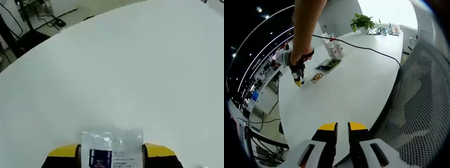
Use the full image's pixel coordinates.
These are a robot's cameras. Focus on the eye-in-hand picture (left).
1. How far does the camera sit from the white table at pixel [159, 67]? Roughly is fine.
It's 20 centimeters away.
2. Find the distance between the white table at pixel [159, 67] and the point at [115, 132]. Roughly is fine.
Approximately 13 centimeters.
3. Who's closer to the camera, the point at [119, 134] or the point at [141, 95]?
Closer: the point at [119, 134]
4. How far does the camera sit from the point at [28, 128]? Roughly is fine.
About 14 centimeters.
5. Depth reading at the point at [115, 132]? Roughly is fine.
Depth: 12 centimeters.
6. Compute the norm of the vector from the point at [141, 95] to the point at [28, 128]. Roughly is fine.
My estimate is 16 centimeters.
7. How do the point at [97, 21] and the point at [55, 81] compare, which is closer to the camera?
The point at [55, 81] is in front.
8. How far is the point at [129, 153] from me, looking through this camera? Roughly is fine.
11 centimeters, roughly.
